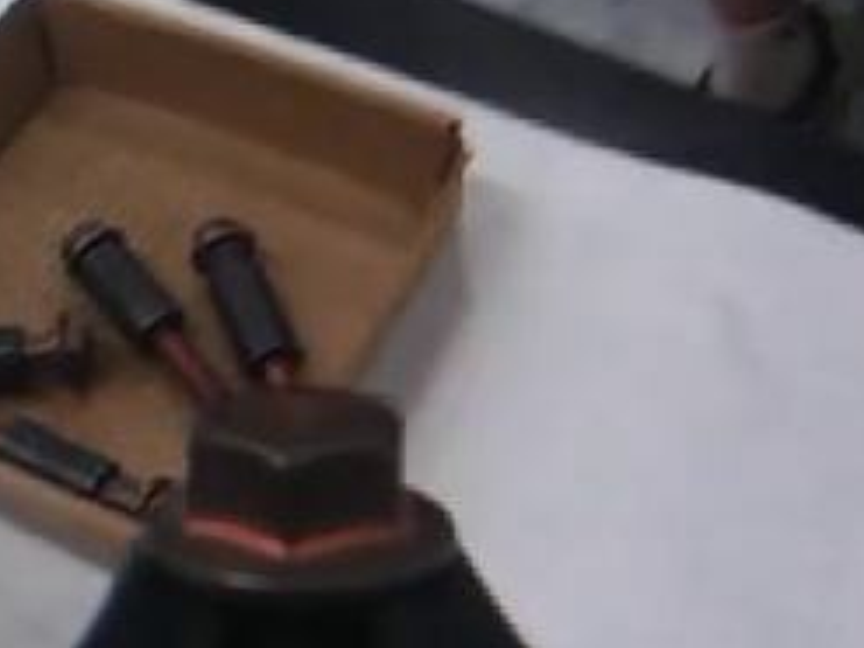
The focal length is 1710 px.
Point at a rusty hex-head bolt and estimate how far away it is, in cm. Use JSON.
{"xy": [288, 467], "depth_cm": 10.7}
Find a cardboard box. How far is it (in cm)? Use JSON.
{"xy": [127, 117], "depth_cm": 56.6}
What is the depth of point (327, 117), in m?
0.53
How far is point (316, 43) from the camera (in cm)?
58.3
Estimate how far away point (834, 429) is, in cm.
47.4
